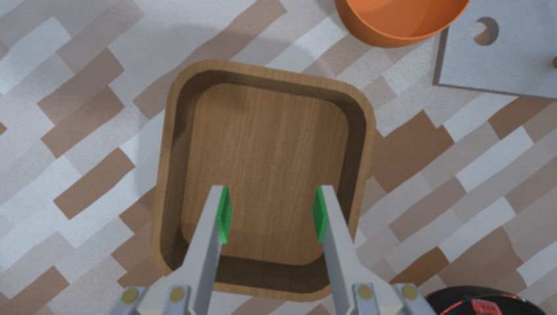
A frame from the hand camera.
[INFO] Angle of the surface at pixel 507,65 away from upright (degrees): 90
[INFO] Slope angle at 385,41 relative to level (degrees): 86
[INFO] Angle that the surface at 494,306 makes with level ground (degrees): 49
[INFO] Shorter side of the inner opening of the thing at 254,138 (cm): 13.5
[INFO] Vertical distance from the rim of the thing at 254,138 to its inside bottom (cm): 3.8
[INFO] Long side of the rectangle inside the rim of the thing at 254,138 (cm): 15.3
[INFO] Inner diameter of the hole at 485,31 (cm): 2.4
